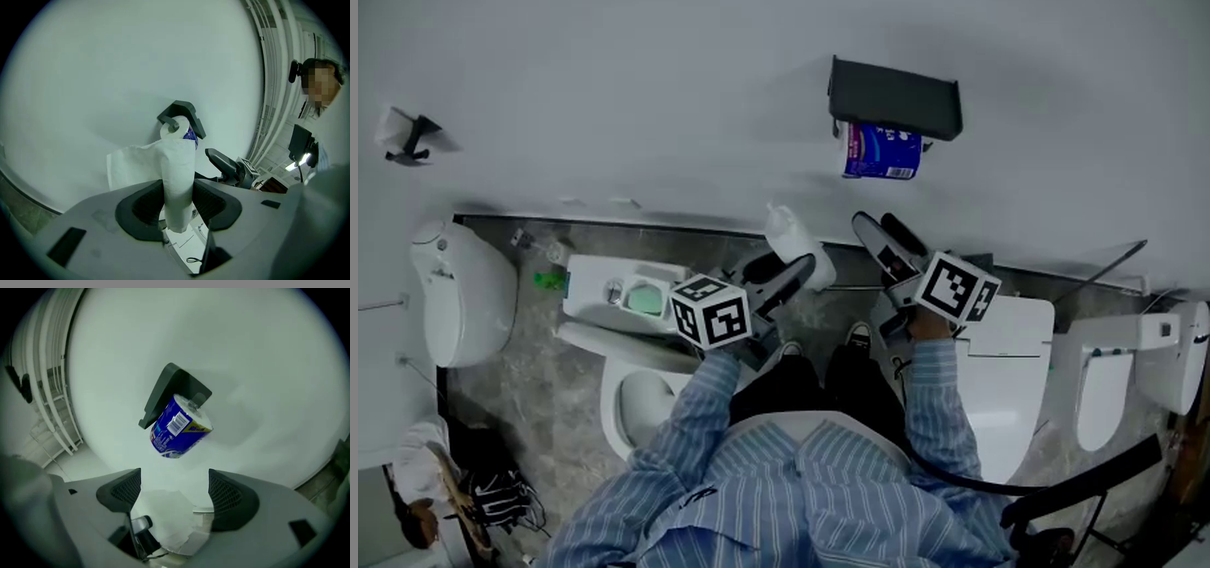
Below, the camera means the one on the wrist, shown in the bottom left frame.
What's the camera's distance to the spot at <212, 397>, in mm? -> 201 millimeters
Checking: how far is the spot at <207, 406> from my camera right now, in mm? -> 218 millimeters
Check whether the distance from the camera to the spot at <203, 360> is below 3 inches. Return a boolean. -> False
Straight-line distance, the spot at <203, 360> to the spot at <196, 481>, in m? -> 0.533 meters
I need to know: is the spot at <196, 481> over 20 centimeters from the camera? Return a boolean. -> True
